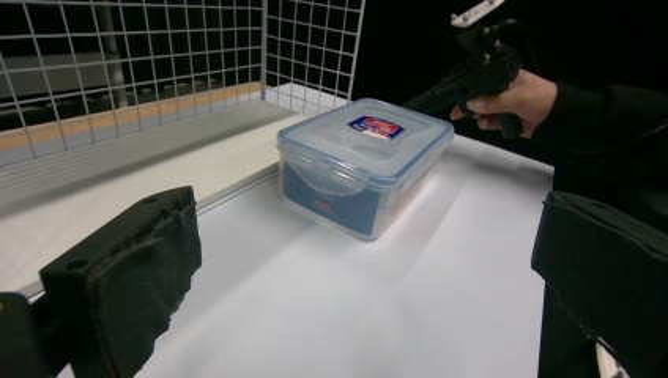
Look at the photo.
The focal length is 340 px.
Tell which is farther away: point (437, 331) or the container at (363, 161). the container at (363, 161)
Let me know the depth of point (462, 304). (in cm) 25.4 centimeters
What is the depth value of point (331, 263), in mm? 273 millimeters
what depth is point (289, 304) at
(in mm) 233 millimeters
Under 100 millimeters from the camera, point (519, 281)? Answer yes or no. no
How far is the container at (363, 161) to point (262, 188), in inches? 4.8 inches
